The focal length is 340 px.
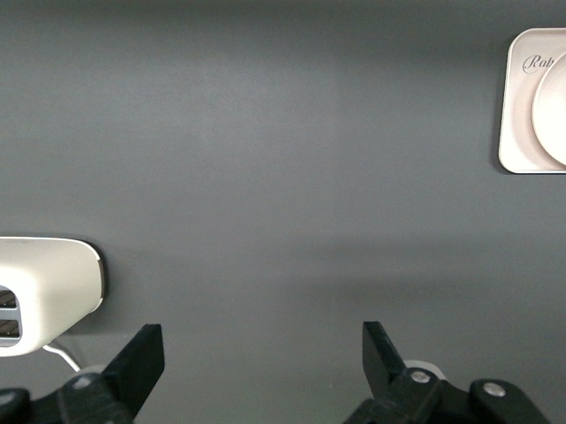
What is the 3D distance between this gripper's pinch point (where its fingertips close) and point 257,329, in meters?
0.478

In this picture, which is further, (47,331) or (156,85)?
(156,85)

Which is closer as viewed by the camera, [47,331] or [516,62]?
[47,331]

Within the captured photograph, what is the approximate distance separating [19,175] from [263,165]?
0.415 metres

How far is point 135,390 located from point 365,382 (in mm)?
598

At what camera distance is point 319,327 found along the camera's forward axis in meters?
0.615

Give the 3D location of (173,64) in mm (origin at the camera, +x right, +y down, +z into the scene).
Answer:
(-179, -243, 546)

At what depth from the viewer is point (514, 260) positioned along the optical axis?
0.590 m

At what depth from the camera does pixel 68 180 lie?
22.78 inches

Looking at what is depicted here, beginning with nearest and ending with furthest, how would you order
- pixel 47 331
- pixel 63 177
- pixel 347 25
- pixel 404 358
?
1. pixel 47 331
2. pixel 347 25
3. pixel 63 177
4. pixel 404 358

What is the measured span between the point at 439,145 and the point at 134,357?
0.560m

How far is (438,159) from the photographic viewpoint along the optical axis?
56.4cm

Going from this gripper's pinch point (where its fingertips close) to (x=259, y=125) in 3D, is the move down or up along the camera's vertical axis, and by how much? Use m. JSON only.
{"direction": "up", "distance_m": 0.209}

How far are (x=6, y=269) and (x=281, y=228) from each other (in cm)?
38.4

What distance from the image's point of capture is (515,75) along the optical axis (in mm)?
539

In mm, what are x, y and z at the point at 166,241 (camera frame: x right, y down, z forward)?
(-207, 45, 594)

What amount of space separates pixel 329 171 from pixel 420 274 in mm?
241

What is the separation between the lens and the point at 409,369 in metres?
0.114

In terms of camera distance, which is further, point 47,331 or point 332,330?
point 332,330

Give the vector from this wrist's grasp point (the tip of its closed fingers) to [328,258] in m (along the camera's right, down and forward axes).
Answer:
(0.084, 0.012, 0.430)

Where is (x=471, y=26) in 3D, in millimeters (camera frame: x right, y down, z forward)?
(291, -297, 530)

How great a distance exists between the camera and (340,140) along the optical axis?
0.562m

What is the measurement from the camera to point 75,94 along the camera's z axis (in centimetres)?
55.5

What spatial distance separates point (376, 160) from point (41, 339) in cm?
55.6

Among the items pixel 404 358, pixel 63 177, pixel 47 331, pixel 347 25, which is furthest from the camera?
pixel 404 358

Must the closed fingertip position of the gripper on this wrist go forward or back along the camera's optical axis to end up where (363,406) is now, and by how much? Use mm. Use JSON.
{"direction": "back", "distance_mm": 78}

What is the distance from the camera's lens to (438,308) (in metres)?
0.606
